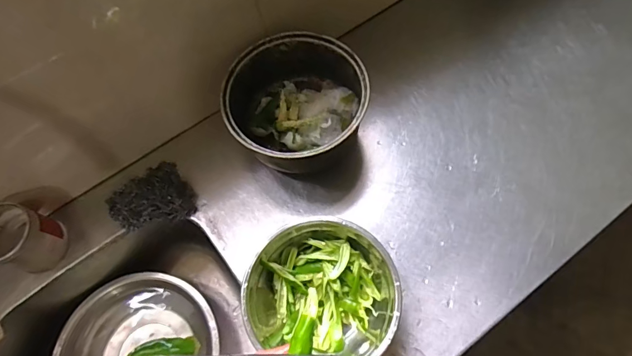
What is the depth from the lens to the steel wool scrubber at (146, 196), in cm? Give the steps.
Edge pixels: (118, 223), (187, 181)
Actual size parallel to the image plane ≈ 12.4 cm
Size in the image = √((187 - 118)² + (223 - 181)²) = 81 px
Focal length ≈ 390 px
Distance = focal length × actual size / size in the image = 390 × 12.4 / 81 = 59.7 cm
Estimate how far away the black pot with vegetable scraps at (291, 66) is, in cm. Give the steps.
Edge pixels: (219, 102), (369, 102)
Actual size parallel to the image plane ≈ 23.6 cm
Size in the image = 369 - 219 = 150 px
Distance = focal length × actual size / size in the image = 390 × 23.6 / 150 = 61.4 cm
